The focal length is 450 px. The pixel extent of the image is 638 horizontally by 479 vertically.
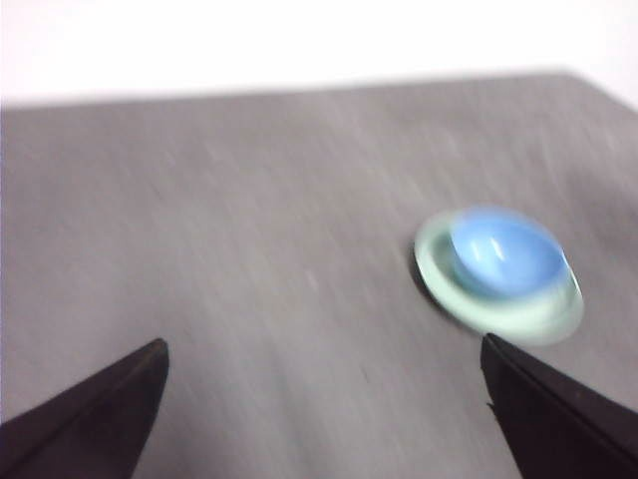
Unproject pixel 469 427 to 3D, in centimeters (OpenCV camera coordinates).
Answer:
(13.4, 17.7, 42.9)

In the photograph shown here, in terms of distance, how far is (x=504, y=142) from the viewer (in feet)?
2.69

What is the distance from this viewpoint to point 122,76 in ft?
2.44

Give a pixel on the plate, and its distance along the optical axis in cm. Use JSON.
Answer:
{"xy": [538, 310], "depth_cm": 54.1}

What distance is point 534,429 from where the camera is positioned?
0.10 meters

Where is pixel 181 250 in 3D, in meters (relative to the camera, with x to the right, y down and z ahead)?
(-0.171, 0.013, 0.534)

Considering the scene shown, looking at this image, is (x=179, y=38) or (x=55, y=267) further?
(x=179, y=38)

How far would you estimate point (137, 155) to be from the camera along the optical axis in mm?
648

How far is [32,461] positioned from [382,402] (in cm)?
39.3

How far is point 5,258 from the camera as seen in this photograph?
1.618 ft

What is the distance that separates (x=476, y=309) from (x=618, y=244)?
0.957ft

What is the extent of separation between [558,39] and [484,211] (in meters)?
0.68

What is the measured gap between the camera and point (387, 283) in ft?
1.77

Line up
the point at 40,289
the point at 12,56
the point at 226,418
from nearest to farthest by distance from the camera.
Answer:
the point at 226,418, the point at 40,289, the point at 12,56

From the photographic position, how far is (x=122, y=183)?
60.1 centimetres

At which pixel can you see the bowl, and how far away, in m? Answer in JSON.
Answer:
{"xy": [506, 255], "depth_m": 0.573}

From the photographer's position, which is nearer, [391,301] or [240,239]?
[391,301]

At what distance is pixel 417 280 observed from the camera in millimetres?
550

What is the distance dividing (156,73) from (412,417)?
66.7cm
